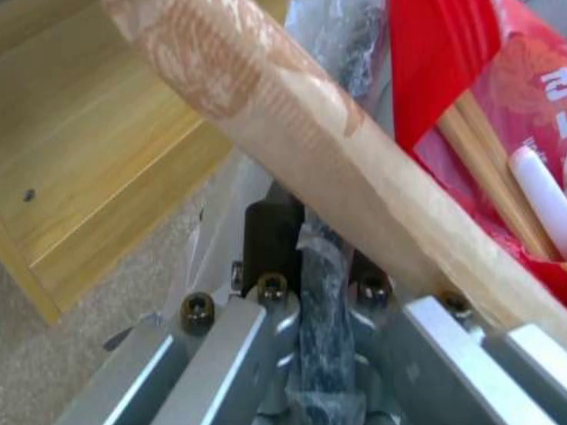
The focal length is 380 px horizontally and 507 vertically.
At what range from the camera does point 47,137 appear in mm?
460

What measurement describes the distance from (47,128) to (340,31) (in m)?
0.463

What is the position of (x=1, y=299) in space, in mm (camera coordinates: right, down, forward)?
(-360, 83, 455)

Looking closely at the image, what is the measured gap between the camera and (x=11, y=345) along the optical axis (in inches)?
17.02

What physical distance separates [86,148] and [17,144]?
88 mm

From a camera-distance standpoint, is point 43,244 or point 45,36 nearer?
point 43,244

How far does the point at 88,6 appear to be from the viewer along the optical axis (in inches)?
23.38

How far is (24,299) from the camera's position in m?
0.458

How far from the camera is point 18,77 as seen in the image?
0.505m

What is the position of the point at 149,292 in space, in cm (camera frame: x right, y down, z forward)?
(-17.5, 7.8, 48.1)

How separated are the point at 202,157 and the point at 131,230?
126mm

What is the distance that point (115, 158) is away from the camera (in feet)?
1.489

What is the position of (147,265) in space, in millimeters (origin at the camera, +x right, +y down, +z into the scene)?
(-184, 54, 497)

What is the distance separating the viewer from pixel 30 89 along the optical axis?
0.496 metres

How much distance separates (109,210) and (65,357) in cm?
14.2

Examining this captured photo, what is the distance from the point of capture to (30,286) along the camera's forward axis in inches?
15.43

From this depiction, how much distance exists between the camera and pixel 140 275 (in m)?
0.489

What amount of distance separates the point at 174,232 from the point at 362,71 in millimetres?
432

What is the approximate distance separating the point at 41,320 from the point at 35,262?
3.77 inches
